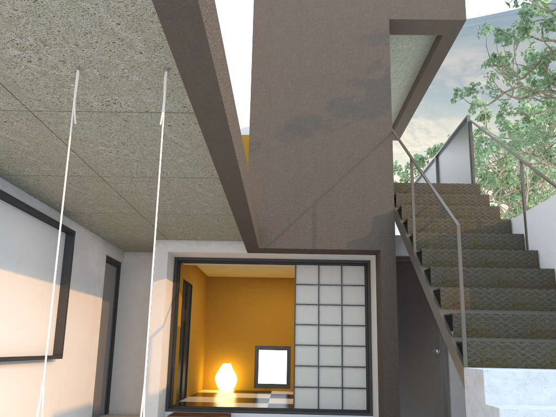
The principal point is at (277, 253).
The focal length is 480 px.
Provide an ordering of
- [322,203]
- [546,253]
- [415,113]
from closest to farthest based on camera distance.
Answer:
[546,253]
[322,203]
[415,113]

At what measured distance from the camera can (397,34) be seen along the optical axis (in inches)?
254

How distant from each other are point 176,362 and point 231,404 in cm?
94

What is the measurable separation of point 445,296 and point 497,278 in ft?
2.07

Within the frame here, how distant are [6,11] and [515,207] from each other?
13174mm

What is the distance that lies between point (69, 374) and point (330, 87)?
177 inches

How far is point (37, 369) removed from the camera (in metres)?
4.42

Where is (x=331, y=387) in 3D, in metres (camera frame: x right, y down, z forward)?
(0.67, 1.68, 6.03)

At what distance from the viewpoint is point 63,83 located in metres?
2.41

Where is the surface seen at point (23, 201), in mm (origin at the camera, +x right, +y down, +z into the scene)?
(-2196, -450, 4139)

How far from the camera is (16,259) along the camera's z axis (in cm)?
400

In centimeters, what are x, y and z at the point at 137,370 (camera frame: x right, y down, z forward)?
(-189, 157, 645)

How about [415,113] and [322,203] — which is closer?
[322,203]

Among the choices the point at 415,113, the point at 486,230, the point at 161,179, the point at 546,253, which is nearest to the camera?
the point at 161,179

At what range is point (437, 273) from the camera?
4.30 metres

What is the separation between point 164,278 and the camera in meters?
5.85

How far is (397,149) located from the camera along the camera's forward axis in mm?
18516

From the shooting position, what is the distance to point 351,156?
5.80 metres

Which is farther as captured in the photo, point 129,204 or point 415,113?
point 415,113

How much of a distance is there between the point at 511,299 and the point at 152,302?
392 centimetres

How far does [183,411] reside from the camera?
590 cm

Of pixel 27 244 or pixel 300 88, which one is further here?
pixel 300 88

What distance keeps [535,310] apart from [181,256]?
4091 mm
